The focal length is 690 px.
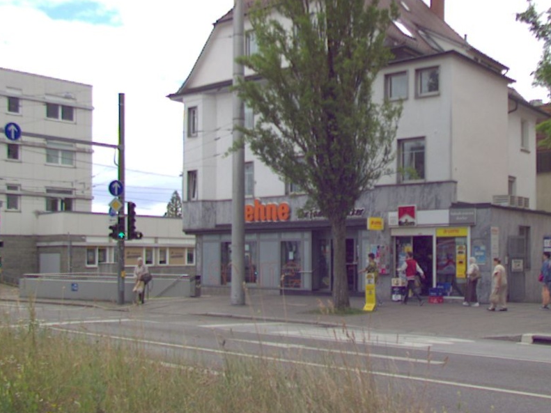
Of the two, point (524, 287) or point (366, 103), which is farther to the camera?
point (524, 287)

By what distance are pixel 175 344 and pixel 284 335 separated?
10.9ft

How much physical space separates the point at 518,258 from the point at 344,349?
13.5 metres

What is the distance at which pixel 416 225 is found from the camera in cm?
2389

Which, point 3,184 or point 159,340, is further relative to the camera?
point 3,184

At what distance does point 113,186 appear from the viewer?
2609cm

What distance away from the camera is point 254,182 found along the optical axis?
30.9 m

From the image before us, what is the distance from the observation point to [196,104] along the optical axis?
33.0 meters

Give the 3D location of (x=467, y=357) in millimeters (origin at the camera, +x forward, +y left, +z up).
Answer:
(10898, -3077, -2356)

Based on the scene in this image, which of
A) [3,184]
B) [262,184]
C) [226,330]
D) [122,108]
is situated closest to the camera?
[226,330]

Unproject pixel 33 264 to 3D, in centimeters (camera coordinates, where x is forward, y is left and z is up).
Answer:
(5165, 1756, -413)

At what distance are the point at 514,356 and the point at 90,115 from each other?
160 feet

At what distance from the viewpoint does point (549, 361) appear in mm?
10671

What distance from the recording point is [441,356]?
1118 centimetres

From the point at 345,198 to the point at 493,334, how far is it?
6.48 meters

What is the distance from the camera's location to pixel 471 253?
22.6 meters

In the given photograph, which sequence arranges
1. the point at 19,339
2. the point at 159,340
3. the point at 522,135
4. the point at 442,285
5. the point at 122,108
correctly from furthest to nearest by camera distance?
the point at 522,135 → the point at 122,108 → the point at 442,285 → the point at 159,340 → the point at 19,339

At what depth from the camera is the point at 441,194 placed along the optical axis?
923 inches

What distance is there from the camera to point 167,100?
3396cm

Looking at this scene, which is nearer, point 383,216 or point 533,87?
point 533,87

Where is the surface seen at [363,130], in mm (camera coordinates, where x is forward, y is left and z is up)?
(20677, -2641, 2184)

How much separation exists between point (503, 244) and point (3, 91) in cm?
3990

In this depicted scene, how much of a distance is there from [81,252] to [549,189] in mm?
32084
